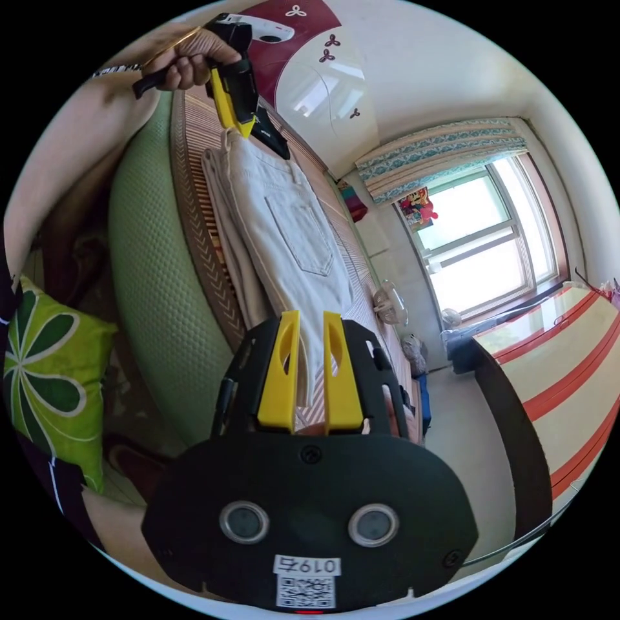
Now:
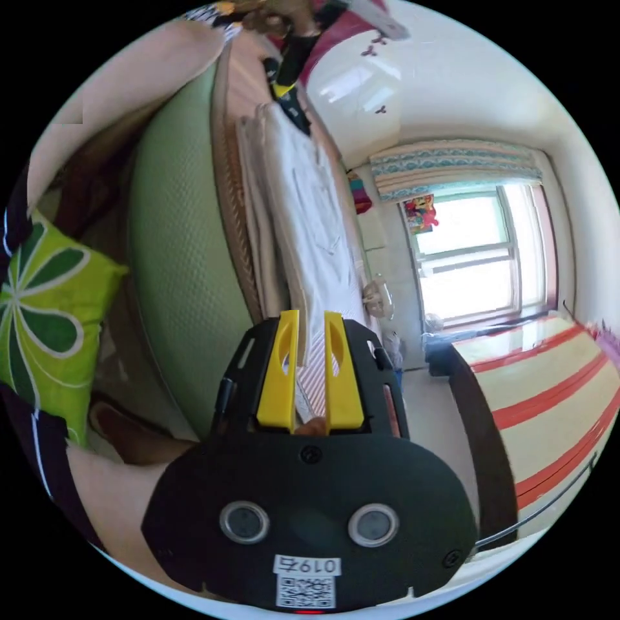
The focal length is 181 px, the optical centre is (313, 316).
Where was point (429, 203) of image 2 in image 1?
[424, 197]
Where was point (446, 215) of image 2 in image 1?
[443, 205]
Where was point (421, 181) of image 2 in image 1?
[411, 177]
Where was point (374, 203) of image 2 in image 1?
[369, 208]
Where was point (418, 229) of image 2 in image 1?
[418, 225]
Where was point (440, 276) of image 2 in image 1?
[449, 269]
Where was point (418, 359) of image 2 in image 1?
[441, 358]
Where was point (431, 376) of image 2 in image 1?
[455, 374]
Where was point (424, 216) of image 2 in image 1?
[421, 210]
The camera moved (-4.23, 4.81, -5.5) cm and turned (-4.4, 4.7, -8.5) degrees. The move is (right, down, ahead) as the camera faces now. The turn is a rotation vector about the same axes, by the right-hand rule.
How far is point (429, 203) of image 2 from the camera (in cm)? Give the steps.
Match in image 1: (424, 197)
Lens distortion: too large to triangulate
Depth by eye ≈ 244.1 cm
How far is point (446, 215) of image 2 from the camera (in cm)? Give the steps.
Match in image 1: (443, 205)
Lens distortion: too large to triangulate
Depth by eye ≈ 248.4 cm
